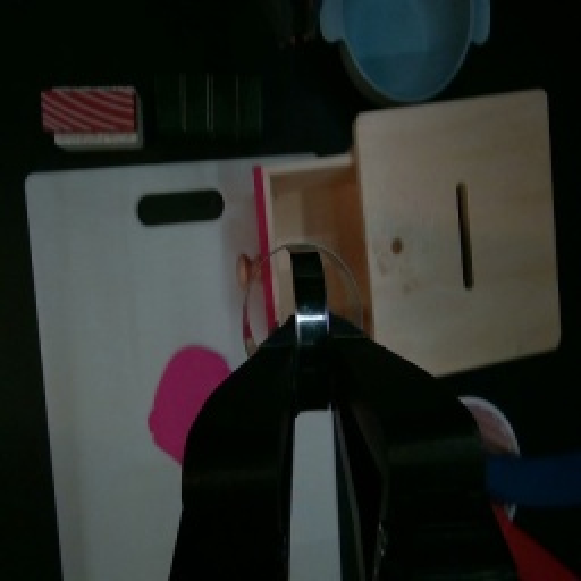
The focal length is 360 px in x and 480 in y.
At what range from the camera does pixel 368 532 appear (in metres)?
0.098

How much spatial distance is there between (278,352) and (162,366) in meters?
0.266

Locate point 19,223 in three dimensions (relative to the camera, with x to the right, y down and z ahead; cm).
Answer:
(-24.7, -4.6, 32.2)

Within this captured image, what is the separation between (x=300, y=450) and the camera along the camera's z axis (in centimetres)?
36.2

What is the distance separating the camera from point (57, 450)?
330mm

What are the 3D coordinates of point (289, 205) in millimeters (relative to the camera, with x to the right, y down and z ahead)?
(1, -62, 344)

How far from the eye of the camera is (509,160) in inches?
11.10

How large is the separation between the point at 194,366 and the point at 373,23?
312 mm

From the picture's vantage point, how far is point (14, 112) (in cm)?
31.9

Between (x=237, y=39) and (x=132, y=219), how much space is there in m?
0.164

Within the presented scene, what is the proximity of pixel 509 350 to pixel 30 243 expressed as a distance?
1.399 ft

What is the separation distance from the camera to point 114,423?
33.8 centimetres

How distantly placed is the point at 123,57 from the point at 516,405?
0.495 metres

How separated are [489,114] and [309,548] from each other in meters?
0.345

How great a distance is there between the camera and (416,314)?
0.275 metres

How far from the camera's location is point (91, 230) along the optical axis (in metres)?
0.331

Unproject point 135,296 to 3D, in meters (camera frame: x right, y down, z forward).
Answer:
(-0.146, 0.004, 0.338)

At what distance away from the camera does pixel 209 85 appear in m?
0.309
